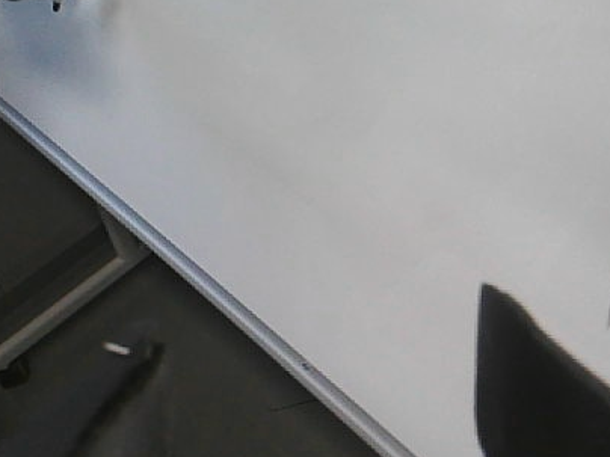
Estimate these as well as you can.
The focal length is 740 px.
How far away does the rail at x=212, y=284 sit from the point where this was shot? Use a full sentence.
In camera coordinates, the rail at x=212, y=284 has a depth of 56.1cm.

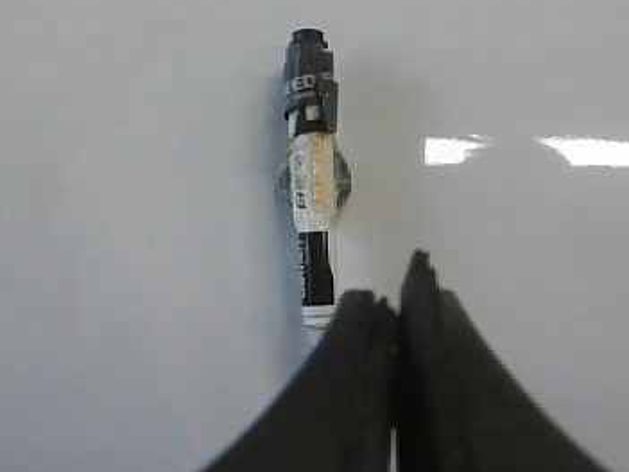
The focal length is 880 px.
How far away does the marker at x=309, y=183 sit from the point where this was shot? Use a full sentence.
In camera coordinates, the marker at x=309, y=183 has a depth of 34.4cm.

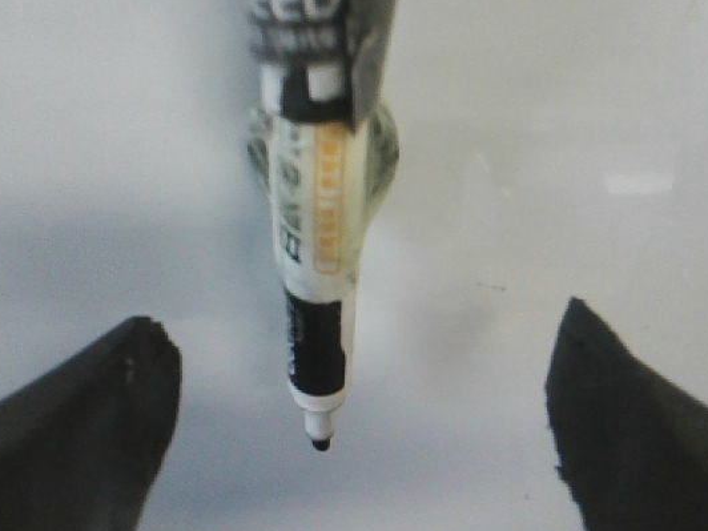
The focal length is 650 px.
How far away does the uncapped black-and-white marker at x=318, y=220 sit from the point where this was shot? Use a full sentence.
In camera coordinates, the uncapped black-and-white marker at x=318, y=220 has a depth of 11.7cm.

